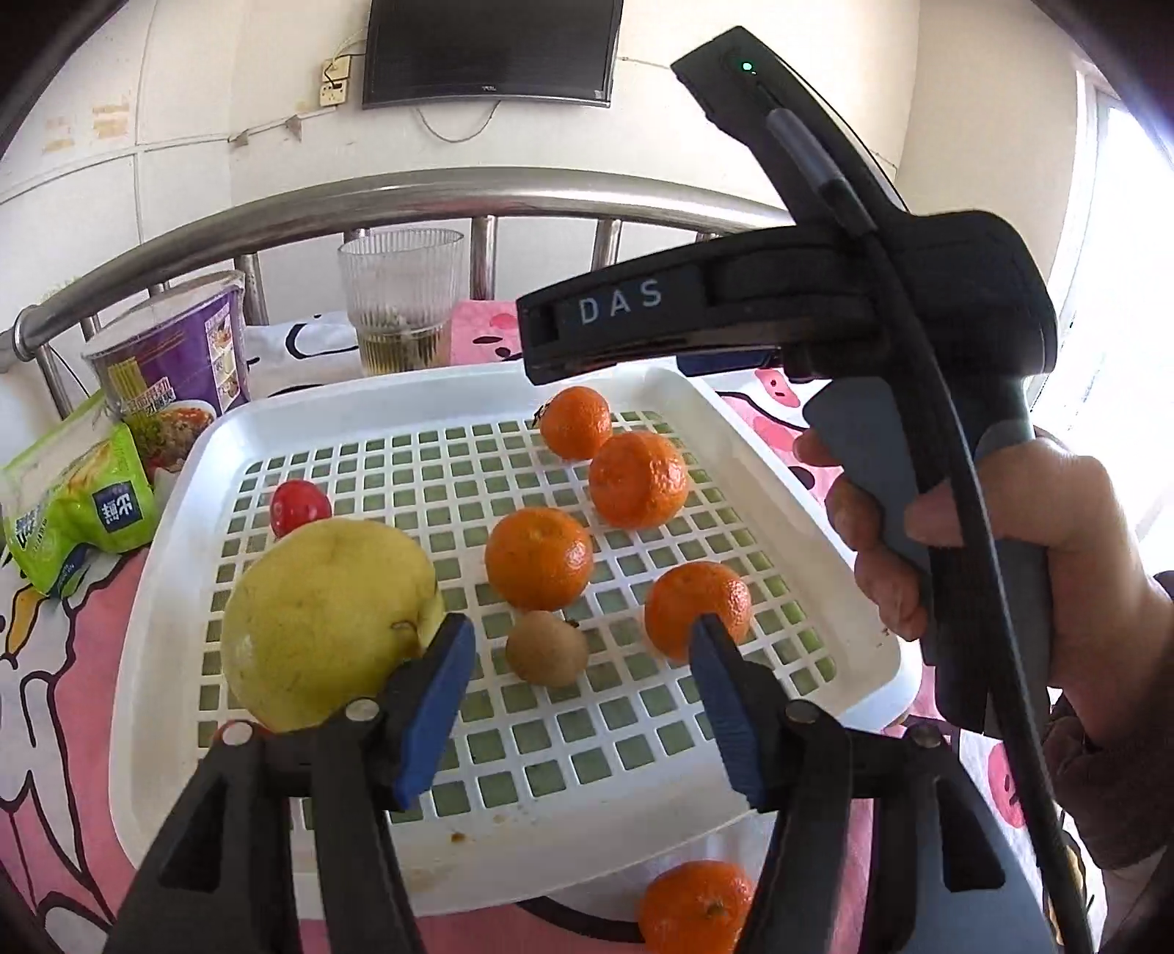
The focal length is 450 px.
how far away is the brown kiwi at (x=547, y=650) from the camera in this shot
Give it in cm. 14.2
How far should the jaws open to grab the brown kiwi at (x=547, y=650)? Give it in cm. 2.8
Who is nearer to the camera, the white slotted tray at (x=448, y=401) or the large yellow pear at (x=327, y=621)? large yellow pear
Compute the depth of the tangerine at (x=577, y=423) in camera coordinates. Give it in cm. 22.1
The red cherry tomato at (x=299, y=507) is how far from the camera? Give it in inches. 6.5
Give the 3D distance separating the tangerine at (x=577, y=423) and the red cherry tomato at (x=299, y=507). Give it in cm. 13.6
